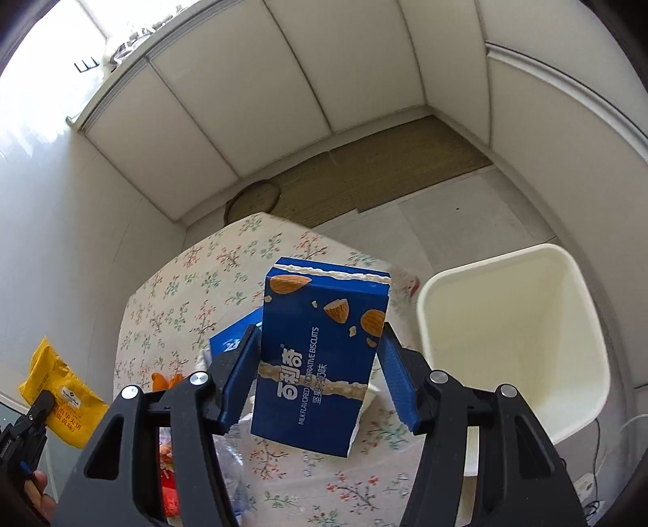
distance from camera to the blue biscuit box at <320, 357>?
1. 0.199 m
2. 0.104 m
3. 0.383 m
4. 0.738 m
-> 2. 0.104 m
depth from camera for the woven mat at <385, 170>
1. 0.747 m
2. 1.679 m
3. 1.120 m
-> 1. 0.747 m
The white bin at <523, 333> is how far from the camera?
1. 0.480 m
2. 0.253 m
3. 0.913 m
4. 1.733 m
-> 2. 0.253 m
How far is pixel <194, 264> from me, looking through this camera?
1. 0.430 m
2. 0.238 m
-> 1. 0.430 m
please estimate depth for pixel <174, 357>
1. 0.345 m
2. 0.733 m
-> 1. 0.345 m
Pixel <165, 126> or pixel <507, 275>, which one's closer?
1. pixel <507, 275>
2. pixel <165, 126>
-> 1. pixel <507, 275>
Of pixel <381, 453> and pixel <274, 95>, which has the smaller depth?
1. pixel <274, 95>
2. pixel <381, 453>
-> 2. pixel <381, 453>
